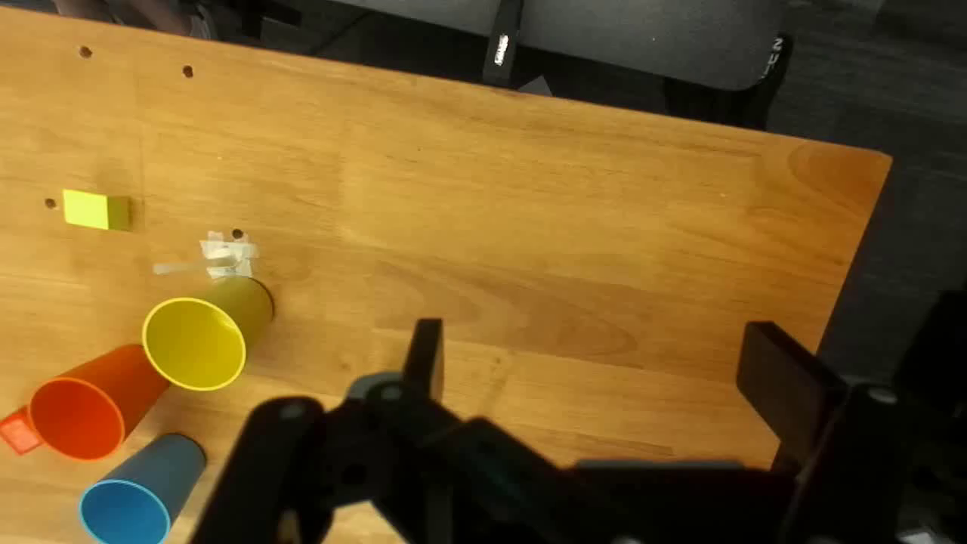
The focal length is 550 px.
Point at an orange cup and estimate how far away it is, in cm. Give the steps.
Pixel: (88, 406)
Endpoints: (72, 369), (125, 438)
Apparent size = √((125 − 72)² + (438 − 369)²) = 87 px
Real size ≈ 7.4 cm
Depth = focal length × real size ÷ apparent size = 550 × 7.4 ÷ 87 = 46.8 cm
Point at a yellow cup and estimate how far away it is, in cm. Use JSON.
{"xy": [202, 329], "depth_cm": 48.0}
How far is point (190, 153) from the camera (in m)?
0.455
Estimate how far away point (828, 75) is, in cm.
110.9
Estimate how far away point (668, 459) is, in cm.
53.5
